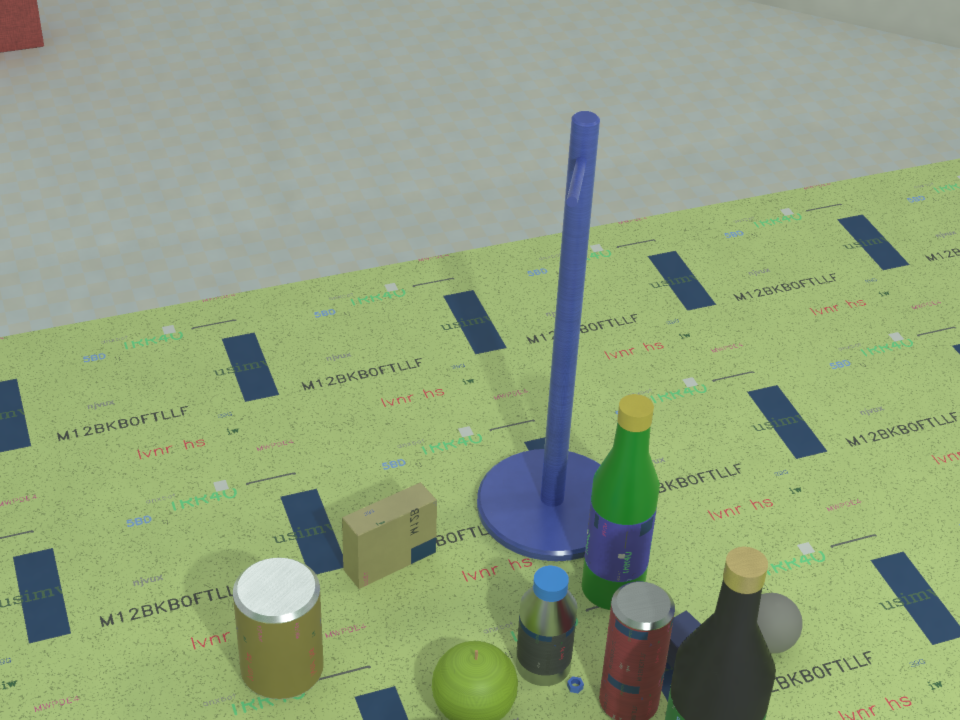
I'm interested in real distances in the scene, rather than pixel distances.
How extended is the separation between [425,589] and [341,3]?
3.13 meters

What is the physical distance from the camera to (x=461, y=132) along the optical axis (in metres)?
3.88

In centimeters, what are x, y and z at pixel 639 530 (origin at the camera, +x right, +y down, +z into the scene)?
(14.3, 15.3, 142.2)

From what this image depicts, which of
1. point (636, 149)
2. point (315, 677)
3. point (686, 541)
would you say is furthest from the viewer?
point (636, 149)

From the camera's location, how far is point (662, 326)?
1.82 meters

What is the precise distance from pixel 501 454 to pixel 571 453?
0.07 metres

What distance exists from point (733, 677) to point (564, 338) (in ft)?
1.25

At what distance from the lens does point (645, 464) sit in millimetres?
1390

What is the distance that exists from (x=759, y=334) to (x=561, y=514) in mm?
391

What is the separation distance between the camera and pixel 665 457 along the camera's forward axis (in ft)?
5.41

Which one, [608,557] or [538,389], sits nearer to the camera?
[608,557]

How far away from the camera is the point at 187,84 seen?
4.01m

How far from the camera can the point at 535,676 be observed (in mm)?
1410

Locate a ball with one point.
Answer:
(779, 622)

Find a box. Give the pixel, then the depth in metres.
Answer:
(389, 535), 1.477 metres

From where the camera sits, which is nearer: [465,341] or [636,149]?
[465,341]

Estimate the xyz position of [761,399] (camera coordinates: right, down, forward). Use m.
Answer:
(0.307, 0.043, 1.726)

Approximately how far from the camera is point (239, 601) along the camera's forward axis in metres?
1.34

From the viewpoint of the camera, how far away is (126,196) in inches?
142.71
